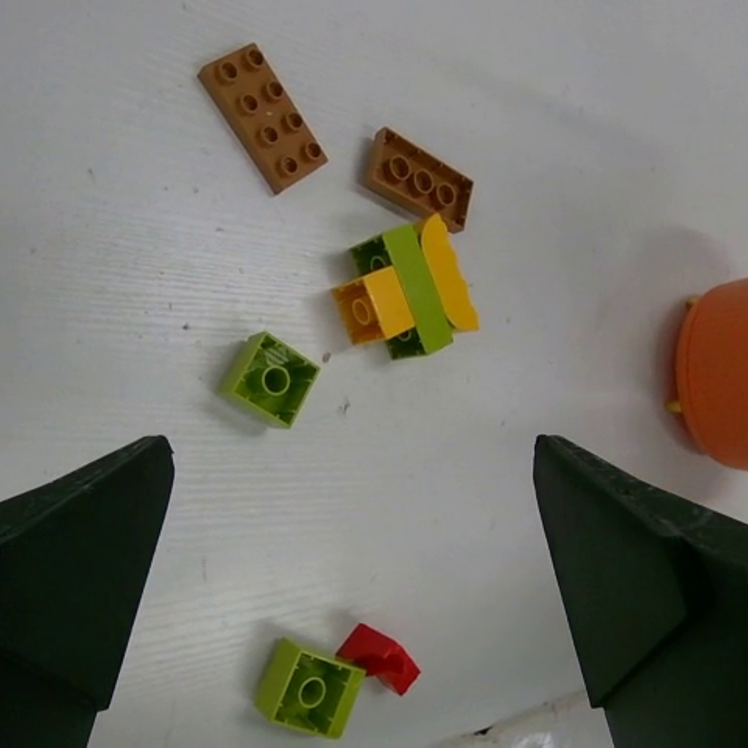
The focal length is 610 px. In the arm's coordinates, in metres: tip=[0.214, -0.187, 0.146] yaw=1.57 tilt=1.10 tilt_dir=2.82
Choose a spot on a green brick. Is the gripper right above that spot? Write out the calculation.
Green brick: at (307, 692)
Going straight down, the gripper lands at: (189, 452)
Error right in the image ≈ 0.053 m
Error up in the image ≈ -0.108 m
Image right, in the arm's axes = (cos(yaw), sin(yaw)) = (cos(1.57), sin(1.57)) = (0.001, 1.000)
Image up, in the arm's axes = (-sin(yaw), cos(yaw)) = (-1.000, 0.001)
Move = error right * image right + error up * image up = 0.053 * (0.001, 1.000) + (-0.108) * (-1.000, 0.001) = (0.108, 0.053) m
Goal = tip + move = (0.214, -0.187) + (0.108, 0.053) = (0.322, -0.134) m
Length of the move = sqrt(0.108^2 + 0.053^2) = 0.120 m
Lined up (within 0.02 m)? 0.120 >= 0.02, so no
